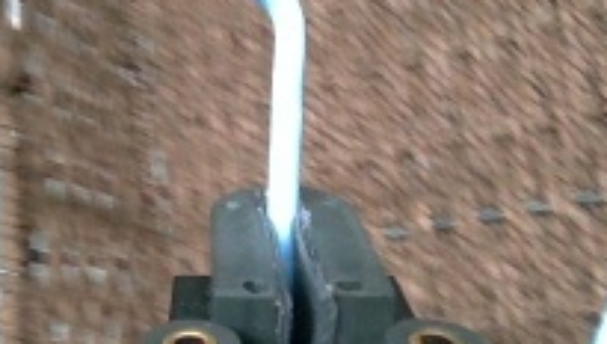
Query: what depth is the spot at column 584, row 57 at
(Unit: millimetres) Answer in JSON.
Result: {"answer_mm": 187}
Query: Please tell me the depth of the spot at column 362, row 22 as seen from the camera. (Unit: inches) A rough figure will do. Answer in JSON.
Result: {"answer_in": 8}
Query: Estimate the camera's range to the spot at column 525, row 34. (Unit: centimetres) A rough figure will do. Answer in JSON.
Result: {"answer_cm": 19}
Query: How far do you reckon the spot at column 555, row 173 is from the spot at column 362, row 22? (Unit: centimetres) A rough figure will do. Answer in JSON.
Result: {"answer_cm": 7}
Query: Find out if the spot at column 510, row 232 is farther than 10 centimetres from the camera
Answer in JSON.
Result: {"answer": true}
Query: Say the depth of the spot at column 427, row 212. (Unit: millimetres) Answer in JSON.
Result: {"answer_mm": 191}
